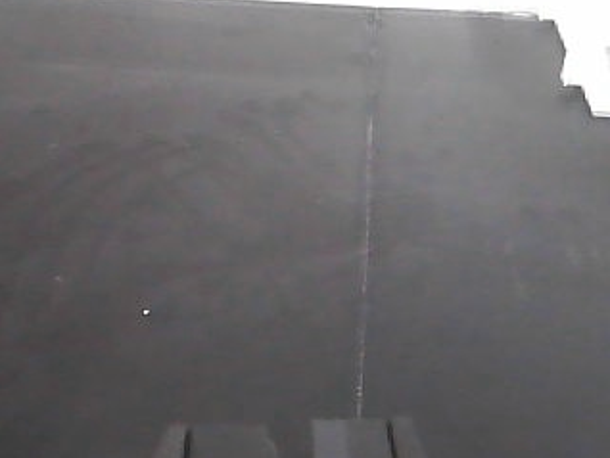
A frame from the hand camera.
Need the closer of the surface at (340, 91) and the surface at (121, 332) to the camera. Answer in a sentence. The nearer to the camera, of the surface at (340, 91) and the surface at (121, 332), is the surface at (121, 332).
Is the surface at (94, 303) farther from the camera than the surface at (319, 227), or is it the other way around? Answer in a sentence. In this photo, of the surface at (94, 303) and the surface at (319, 227), the more distant one is the surface at (319, 227).
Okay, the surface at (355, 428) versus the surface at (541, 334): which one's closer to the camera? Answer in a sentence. Of the surface at (355, 428) and the surface at (541, 334), nearest the camera position is the surface at (355, 428).
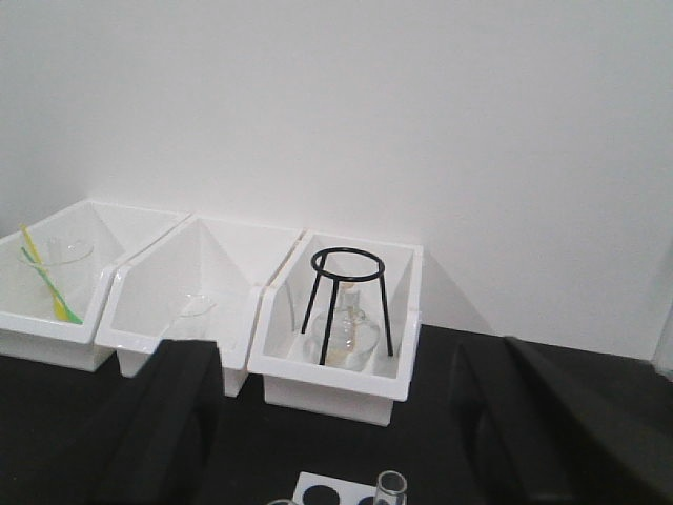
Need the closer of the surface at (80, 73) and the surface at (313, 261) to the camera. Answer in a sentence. The nearer to the camera, of the surface at (80, 73) and the surface at (313, 261), is the surface at (313, 261).
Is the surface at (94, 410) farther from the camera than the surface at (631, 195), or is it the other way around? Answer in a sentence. In this photo, of the surface at (94, 410) and the surface at (631, 195), the more distant one is the surface at (631, 195).
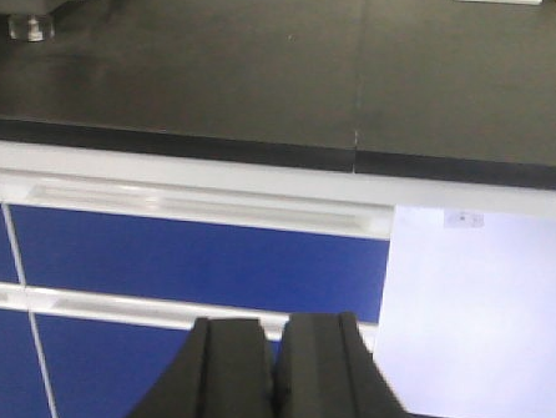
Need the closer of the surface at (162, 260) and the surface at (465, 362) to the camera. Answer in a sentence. The nearer to the camera, of the surface at (162, 260) and the surface at (465, 362), is the surface at (162, 260).
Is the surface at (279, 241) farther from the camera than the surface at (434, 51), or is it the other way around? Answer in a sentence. In this photo, of the surface at (279, 241) and the surface at (434, 51), the more distant one is the surface at (434, 51).
